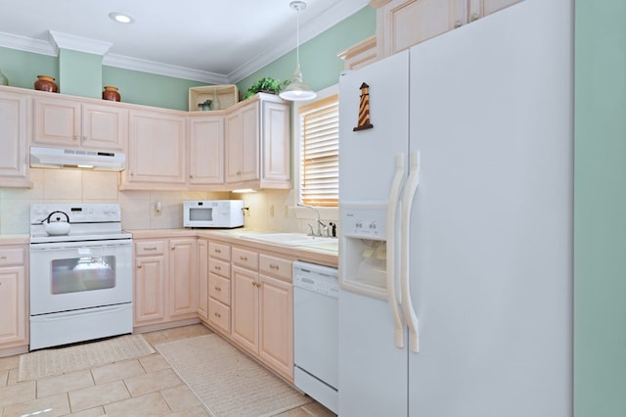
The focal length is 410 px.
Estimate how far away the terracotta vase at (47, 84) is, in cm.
368.4
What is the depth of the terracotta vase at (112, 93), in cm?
401.2
